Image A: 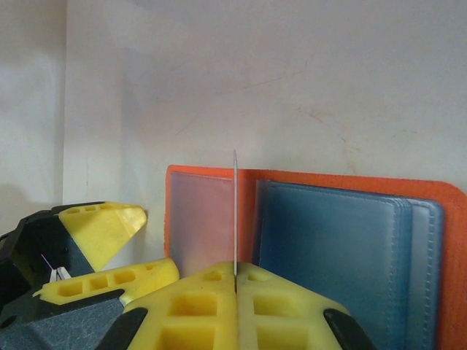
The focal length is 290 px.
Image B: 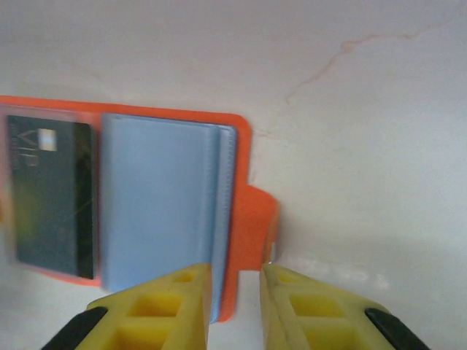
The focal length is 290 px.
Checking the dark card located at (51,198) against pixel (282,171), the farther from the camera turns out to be the dark card located at (51,198).
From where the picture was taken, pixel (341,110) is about 11 cm away.
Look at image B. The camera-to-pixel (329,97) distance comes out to 11 cm.
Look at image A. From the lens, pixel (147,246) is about 24 cm away.
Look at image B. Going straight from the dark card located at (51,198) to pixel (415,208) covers 18 cm.
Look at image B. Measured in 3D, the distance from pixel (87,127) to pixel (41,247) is 8 cm.
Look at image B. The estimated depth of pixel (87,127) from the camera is 14 cm.
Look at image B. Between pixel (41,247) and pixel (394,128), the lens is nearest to pixel (394,128).
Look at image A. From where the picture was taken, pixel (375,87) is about 10 cm away.
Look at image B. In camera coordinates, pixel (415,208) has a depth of 11 cm.
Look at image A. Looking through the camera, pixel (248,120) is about 14 cm away.
